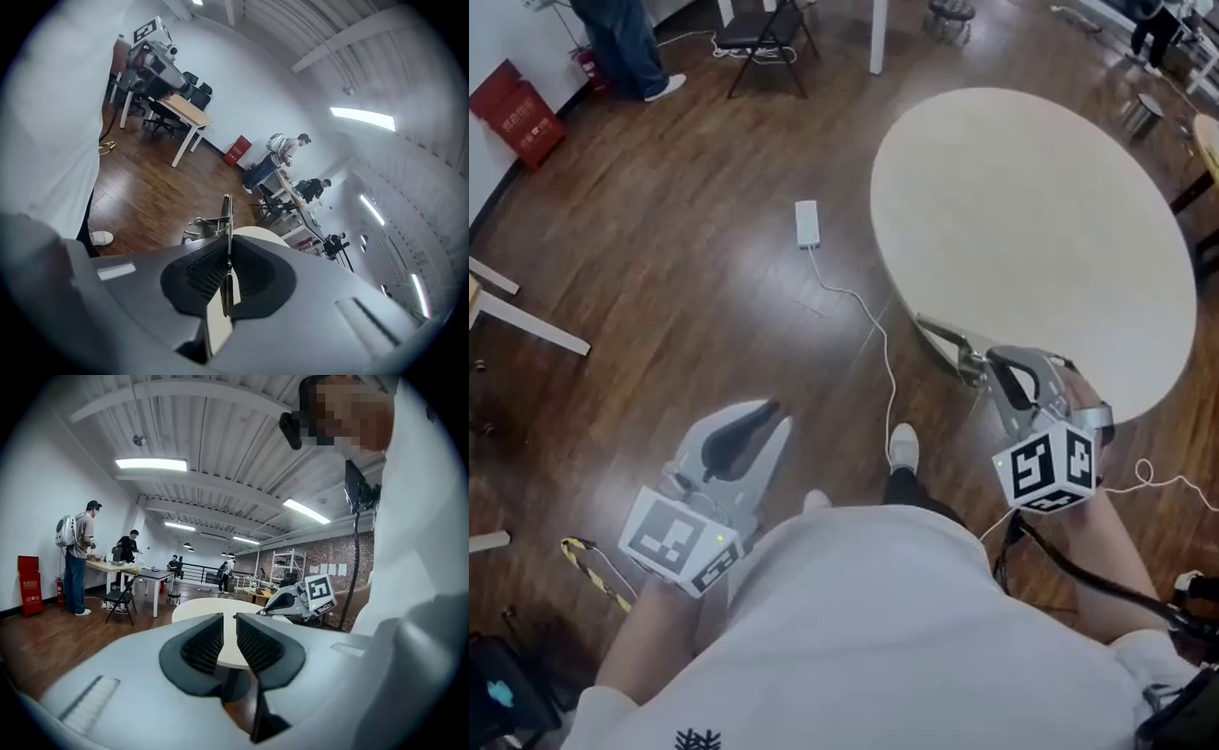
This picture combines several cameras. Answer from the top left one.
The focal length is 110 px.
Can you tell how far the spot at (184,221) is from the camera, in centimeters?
Roughly 88.0 cm from the viewpoint.
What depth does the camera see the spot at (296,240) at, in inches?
The spot at (296,240) sits about 80.6 in away.
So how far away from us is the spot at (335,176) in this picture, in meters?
About 2.045 m from the camera.
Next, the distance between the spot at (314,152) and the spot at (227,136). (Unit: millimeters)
About 1849 mm, straight-line.
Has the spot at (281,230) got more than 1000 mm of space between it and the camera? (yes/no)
yes
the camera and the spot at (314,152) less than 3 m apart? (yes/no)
yes
